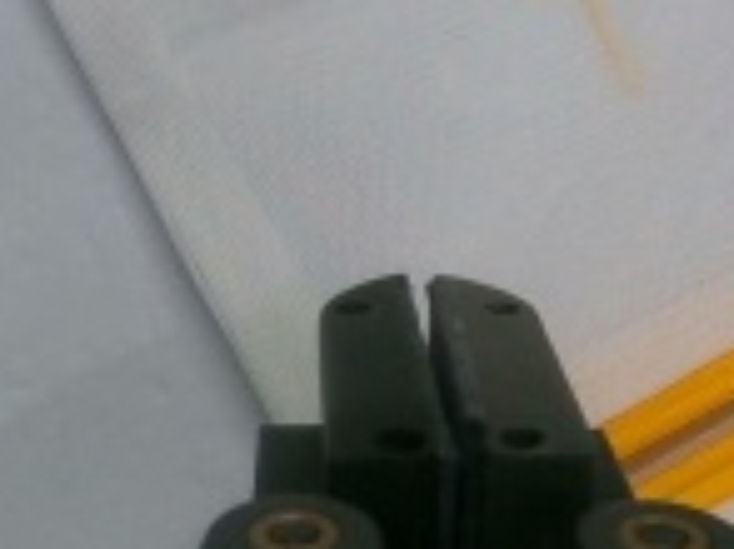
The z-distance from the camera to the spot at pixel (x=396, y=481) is eight centimetres.
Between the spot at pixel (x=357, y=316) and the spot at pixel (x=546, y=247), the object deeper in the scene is the spot at pixel (x=546, y=247).
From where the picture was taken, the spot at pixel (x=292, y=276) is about twelve centimetres away.
